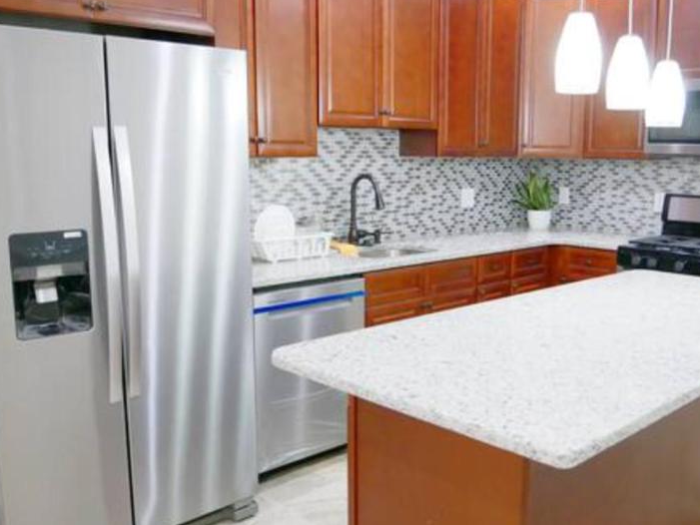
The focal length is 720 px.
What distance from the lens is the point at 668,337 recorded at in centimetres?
193

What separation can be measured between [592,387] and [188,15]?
1967 mm

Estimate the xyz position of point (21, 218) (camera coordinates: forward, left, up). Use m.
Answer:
(2.20, 0.96, 0.13)

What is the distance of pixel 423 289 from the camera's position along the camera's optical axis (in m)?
3.58

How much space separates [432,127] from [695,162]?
5.49 ft

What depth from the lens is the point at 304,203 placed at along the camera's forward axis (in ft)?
12.4

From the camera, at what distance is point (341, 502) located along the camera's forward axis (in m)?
2.93

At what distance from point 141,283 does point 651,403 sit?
1.66 meters

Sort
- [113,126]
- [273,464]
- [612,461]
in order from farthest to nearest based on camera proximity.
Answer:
1. [273,464]
2. [113,126]
3. [612,461]

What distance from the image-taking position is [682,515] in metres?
2.26

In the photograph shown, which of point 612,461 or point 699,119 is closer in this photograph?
point 612,461

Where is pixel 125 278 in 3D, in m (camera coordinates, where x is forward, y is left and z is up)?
(2.37, 0.72, -0.05)

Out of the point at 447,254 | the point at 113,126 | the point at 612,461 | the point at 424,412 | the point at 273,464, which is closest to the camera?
the point at 424,412

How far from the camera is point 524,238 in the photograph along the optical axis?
440 centimetres

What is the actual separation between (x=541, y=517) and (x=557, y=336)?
556mm

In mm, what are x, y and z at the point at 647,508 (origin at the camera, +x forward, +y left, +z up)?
(2067, -892, -738)

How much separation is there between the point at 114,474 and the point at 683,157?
3.49m

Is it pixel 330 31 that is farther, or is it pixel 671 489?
pixel 330 31

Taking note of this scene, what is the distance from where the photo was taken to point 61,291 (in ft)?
7.64

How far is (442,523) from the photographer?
5.62 feet

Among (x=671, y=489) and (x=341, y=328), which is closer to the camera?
(x=671, y=489)

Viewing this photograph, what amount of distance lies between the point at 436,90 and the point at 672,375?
2.64m

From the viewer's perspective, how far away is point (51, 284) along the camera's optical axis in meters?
2.29
